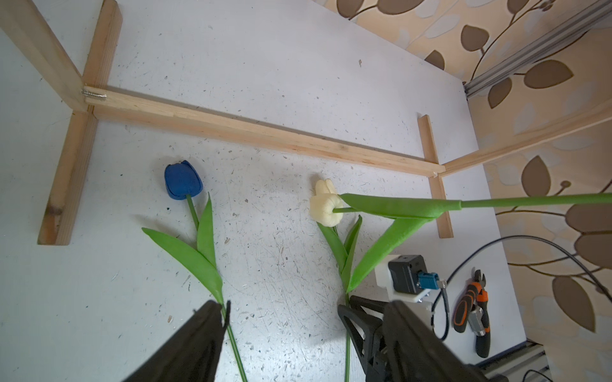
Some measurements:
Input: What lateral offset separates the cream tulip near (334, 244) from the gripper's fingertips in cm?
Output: Right by 4.5 cm
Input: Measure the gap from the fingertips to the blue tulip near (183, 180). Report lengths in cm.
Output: 21.1 cm
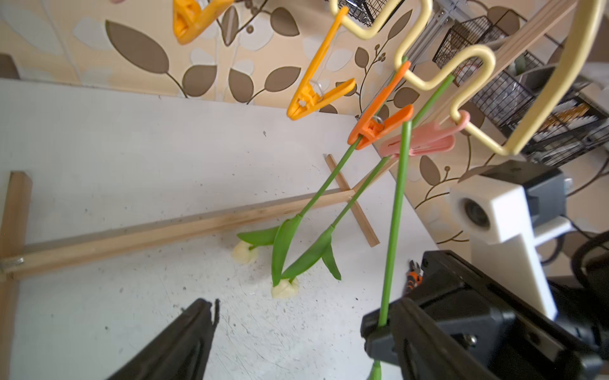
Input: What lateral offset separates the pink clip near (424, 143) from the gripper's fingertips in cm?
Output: Right by 9.9 cm
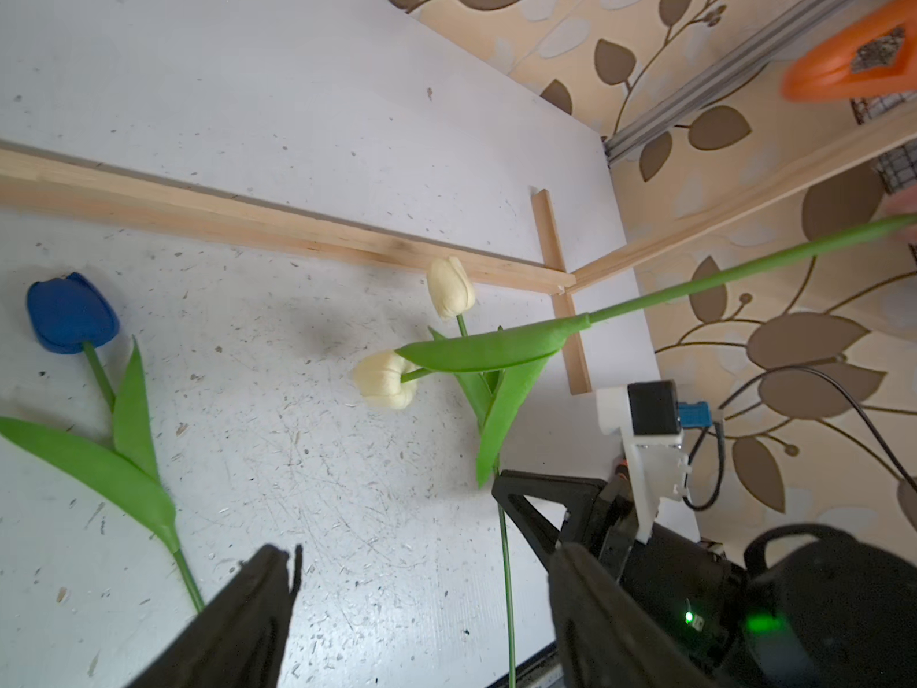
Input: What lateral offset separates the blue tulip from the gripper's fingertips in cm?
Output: Left by 19.4 cm
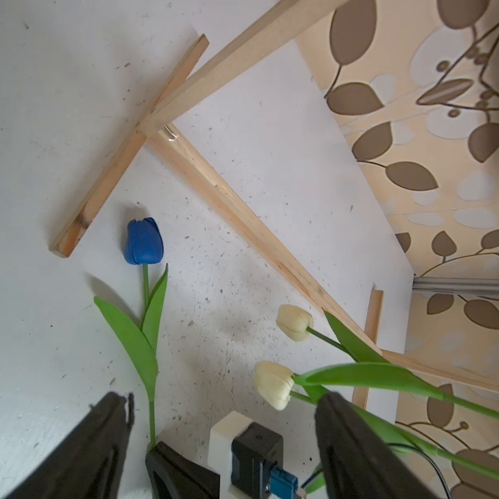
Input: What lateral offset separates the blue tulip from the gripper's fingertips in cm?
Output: Left by 7.4 cm
